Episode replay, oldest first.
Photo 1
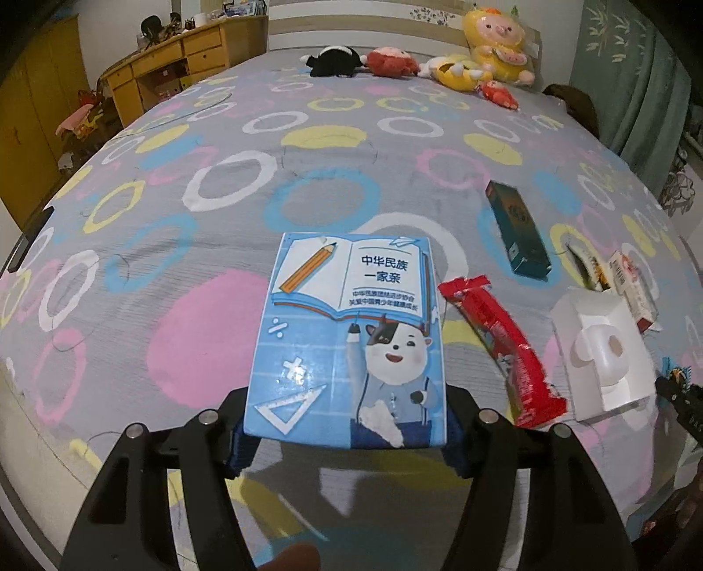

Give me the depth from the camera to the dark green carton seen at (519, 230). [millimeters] 200 mm
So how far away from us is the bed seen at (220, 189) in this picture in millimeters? 249 mm
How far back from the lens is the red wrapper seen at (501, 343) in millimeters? 139 mm
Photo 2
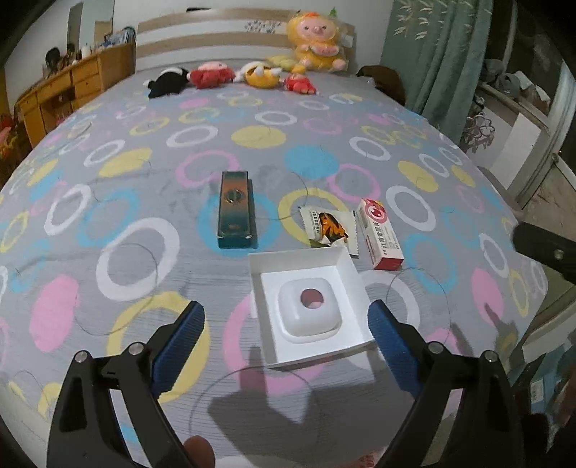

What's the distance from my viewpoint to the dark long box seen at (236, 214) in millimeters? 239 mm
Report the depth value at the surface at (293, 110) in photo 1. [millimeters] 390 mm
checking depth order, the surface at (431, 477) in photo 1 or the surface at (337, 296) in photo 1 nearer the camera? the surface at (337, 296) in photo 1
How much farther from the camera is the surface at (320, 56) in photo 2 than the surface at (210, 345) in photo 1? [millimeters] 930 mm
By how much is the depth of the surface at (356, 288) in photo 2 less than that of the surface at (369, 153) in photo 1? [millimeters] 91 mm
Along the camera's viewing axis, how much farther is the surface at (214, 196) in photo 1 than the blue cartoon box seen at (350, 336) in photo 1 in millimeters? 157 mm
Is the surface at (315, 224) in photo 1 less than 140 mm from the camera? no
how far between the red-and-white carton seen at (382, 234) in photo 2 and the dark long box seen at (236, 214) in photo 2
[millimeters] 171 mm
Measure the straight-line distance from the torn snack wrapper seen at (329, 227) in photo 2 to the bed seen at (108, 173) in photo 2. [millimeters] 386 mm
